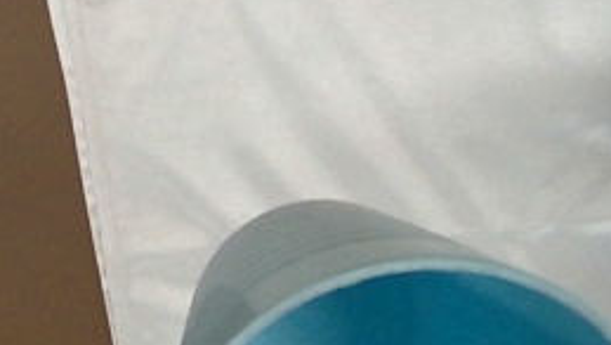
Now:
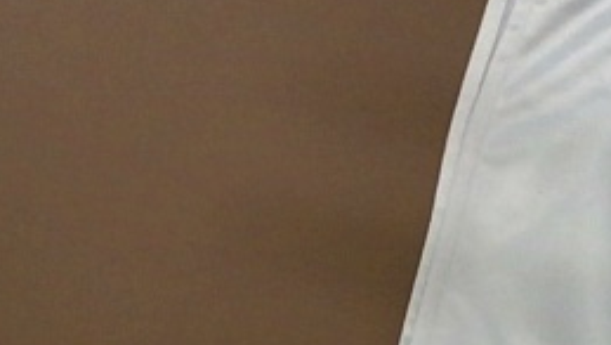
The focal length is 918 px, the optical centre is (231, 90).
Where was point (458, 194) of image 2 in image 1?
[79, 48]
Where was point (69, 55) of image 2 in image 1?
out of view
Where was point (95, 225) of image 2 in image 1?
out of view
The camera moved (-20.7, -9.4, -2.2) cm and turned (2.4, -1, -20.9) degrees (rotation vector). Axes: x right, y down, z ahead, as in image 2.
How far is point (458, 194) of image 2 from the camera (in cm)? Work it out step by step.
In image 1: (79, 48)
Lens distortion: small
With the camera's turn undone = (79, 48) rotated by (-2.4, 1, 20.9) degrees = (113, 37)
Disparity in x = 113 − 458 = -345 px
Pixels from centre = 113 − 231 = -118 px
Depth = (focal length × move right − pixels from centre × move ahead) / disparity = (918 × (-20.7) − (-118) × (-2.2)) / (-345) = (-19002.6 − 259.6) / (-345) = -19262.2 / (-345) = 55.8 cm
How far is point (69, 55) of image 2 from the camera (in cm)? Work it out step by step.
In image 1: out of view, so can't triangulate
Estimated depth ≈ 56.4 cm
